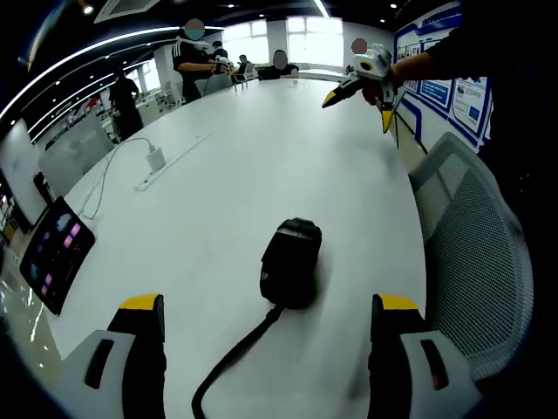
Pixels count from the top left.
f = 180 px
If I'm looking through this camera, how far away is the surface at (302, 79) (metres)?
It's 1.460 m away.

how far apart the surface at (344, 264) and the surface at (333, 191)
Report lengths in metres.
It comes to 0.145 m.

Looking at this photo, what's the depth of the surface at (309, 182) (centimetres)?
The camera is 33.9 cm from the surface at (309, 182).

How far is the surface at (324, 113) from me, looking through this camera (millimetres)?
639 mm from the camera.

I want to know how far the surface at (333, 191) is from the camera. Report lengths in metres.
0.321 m.

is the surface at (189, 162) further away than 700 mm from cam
No

